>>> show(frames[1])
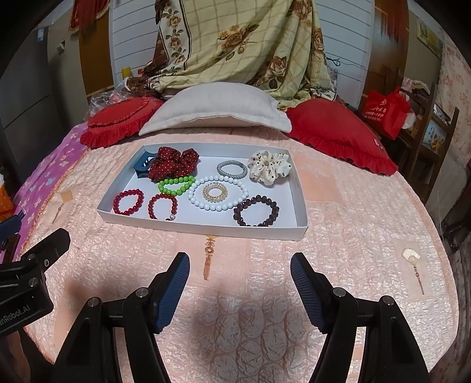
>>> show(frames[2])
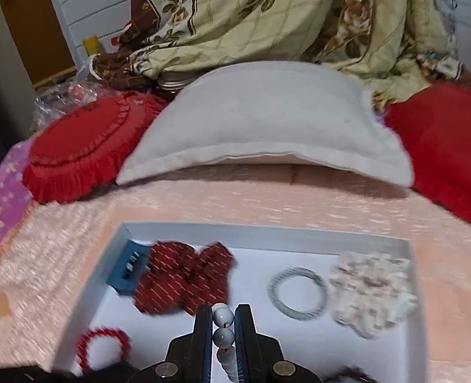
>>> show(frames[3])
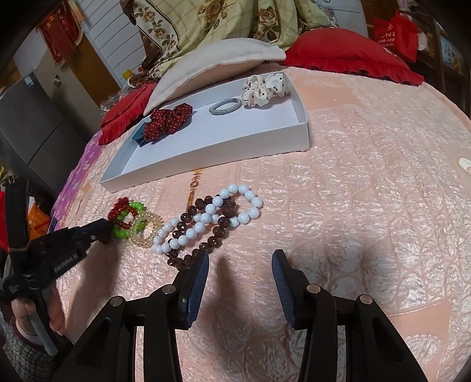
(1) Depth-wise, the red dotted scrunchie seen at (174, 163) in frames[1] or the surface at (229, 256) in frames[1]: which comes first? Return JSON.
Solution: {"answer": "surface at (229, 256) in frames[1]"}
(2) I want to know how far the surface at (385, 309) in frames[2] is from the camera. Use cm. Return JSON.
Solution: {"answer_cm": 20.1}
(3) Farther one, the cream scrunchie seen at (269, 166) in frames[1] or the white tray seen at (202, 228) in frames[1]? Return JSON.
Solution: {"answer": "cream scrunchie"}
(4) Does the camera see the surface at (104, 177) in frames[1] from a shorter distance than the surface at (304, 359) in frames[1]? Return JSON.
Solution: {"answer": false}
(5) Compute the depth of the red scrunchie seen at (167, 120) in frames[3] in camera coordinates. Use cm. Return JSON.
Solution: {"answer_cm": 28.5}
